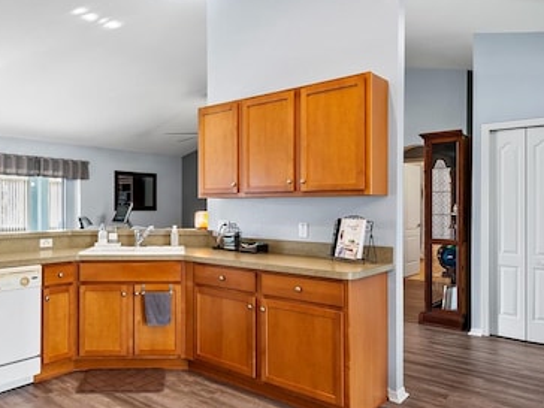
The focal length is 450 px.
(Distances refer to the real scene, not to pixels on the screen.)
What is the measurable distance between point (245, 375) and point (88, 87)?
4.57 m

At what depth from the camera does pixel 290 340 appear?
9.50 ft

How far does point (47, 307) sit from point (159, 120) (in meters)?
5.31

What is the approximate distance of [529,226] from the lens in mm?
4710

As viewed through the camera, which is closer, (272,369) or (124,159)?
(272,369)

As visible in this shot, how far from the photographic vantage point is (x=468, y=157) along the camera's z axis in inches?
206

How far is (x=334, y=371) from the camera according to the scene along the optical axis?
8.95 feet

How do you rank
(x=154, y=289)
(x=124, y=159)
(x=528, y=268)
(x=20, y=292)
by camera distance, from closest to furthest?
(x=20, y=292)
(x=154, y=289)
(x=528, y=268)
(x=124, y=159)

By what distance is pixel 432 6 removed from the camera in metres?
4.26

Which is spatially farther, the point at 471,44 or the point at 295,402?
the point at 471,44

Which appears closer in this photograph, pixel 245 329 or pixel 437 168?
pixel 245 329

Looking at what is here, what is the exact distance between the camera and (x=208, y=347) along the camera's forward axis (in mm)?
3290

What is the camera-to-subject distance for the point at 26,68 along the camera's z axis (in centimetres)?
492

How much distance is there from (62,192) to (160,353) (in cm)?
568

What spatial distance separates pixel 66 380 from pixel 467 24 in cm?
470

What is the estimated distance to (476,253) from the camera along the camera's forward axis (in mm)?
4981

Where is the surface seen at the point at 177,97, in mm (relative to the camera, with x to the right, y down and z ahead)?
(-1544, -1702, 7048)

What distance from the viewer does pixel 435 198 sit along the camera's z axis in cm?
536

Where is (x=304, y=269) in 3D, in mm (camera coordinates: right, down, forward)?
(172, 395, 2781)

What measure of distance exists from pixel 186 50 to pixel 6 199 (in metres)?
4.12

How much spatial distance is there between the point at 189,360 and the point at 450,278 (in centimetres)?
316

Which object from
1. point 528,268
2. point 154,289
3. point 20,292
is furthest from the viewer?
point 528,268

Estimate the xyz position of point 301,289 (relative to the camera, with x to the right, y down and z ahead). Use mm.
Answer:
(158, 524, 2845)
